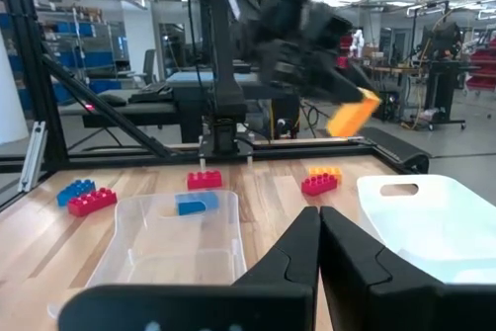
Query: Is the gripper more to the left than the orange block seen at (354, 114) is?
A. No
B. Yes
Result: B
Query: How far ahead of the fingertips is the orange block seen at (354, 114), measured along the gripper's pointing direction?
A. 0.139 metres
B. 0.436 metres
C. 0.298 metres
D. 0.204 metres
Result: C
